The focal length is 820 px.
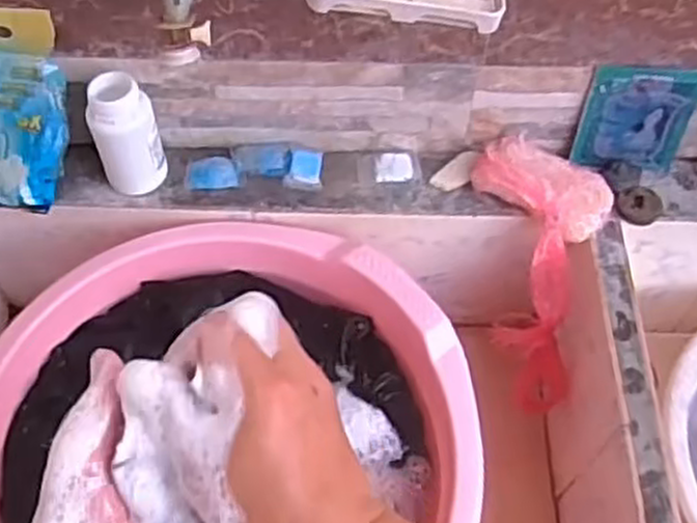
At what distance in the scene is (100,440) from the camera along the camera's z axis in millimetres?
369

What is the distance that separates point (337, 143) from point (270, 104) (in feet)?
0.253

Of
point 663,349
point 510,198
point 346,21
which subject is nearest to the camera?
point 346,21

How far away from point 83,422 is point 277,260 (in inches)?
15.03

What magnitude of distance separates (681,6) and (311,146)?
32.8 cm

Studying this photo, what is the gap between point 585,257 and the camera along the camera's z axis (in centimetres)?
71.0

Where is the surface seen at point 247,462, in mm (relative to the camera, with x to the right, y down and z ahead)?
(-43, 83, 347)

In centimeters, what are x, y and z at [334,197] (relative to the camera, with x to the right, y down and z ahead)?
(-1.4, -5.9, 74.3)

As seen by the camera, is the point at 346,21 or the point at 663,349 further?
the point at 663,349

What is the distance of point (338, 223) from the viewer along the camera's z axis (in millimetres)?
745

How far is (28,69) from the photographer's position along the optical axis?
0.667 metres

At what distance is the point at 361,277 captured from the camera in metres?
0.711

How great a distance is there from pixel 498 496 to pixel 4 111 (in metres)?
0.589

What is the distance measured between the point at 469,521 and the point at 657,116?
37.4 cm

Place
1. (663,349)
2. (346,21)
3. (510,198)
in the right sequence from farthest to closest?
1. (663,349)
2. (510,198)
3. (346,21)

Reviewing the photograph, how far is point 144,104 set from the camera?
0.680m

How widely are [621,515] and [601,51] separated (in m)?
0.358

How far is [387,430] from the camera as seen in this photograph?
2.225 ft

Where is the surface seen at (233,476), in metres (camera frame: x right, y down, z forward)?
(-0.048, 0.089, 0.346)

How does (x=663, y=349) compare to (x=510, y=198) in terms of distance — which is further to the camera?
(x=663, y=349)

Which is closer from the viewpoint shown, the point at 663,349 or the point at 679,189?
the point at 679,189

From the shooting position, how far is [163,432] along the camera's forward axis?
362 millimetres

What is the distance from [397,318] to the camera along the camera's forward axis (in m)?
0.682
